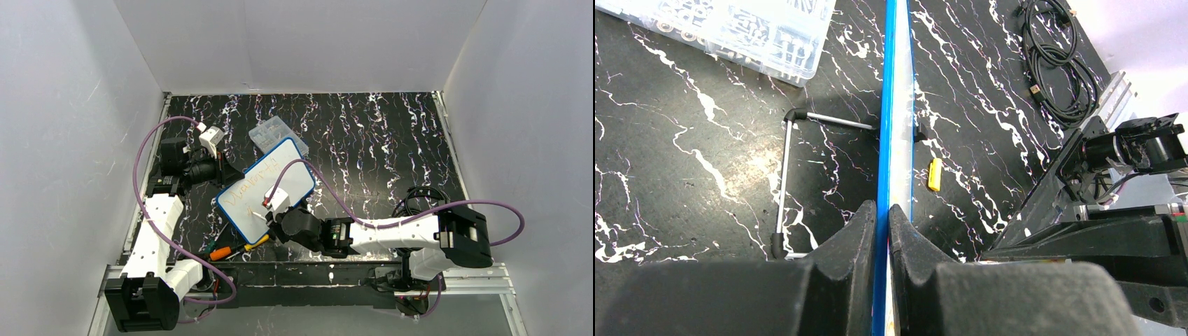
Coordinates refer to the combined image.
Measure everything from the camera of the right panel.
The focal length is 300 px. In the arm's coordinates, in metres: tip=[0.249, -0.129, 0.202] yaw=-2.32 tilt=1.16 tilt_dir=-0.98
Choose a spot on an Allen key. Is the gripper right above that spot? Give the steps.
Allen key: pixel (784, 175)
Going straight down, the gripper lands at: (798, 224)
Offset right in the image ≈ -0.019 m
Offset up in the image ≈ 0.050 m
Image right, in the arm's axes = (cos(yaw), sin(yaw)) = (cos(-2.32), sin(-2.32)) = (-0.681, -0.732)
Image up, in the arm's axes = (-sin(yaw), cos(yaw)) = (0.732, -0.681)
Move = offset right × image right + offset up × image up = -0.019 × (-0.681, -0.732) + 0.050 × (0.732, -0.681) = (0.050, -0.020) m
Goal = tip + move = (0.249, -0.129) + (0.050, -0.020) = (0.299, -0.149) m
Distance to move = √(0.050² + (-0.020)²) = 0.054 m
Lined up (within 0.02 m)? 0.054 ≥ 0.02, so no
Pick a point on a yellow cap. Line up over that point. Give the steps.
Yellow cap: pixel (934, 173)
Going straight down, the gripper lands at: (798, 224)
Offset right in the image ≈ 0.165 m
Offset up in the image ≈ 0.069 m
Image right, in the arm's axes = (cos(yaw), sin(yaw)) = (cos(-2.32), sin(-2.32)) = (-0.681, -0.732)
Image up, in the arm's axes = (-sin(yaw), cos(yaw)) = (0.732, -0.681)
Move = offset right × image right + offset up × image up = 0.165 × (-0.681, -0.732) + 0.069 × (0.732, -0.681) = (-0.062, -0.168) m
Goal = tip + move = (0.249, -0.129) + (-0.062, -0.168) = (0.187, -0.297) m
Distance to move = √((-0.062)² + (-0.168)²) = 0.179 m
Lined up to begin with (within 0.02 m)? 0.179 ≥ 0.02, so no
